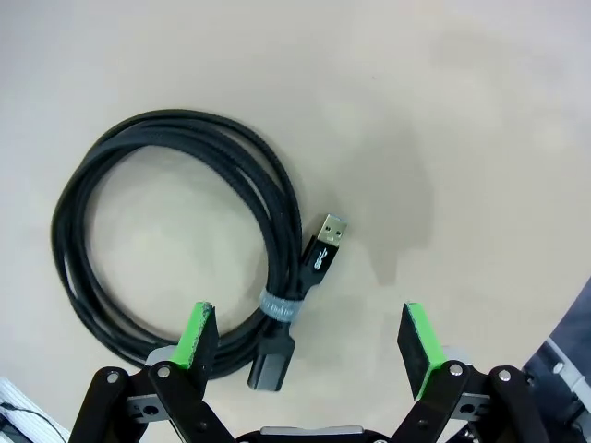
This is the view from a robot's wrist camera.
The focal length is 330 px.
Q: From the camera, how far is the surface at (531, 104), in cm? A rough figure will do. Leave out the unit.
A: 14
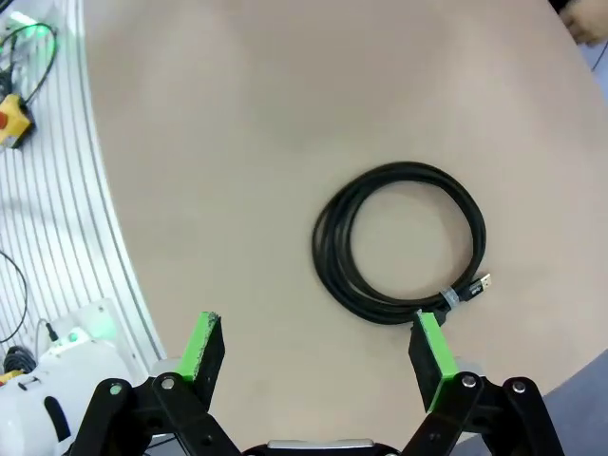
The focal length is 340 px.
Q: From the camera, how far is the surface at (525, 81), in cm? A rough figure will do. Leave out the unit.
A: 30
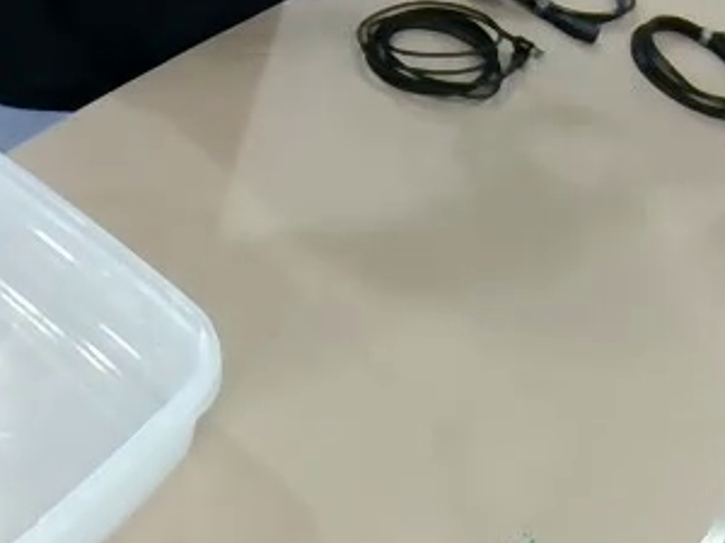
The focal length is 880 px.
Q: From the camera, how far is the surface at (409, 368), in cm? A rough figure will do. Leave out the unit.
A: 60
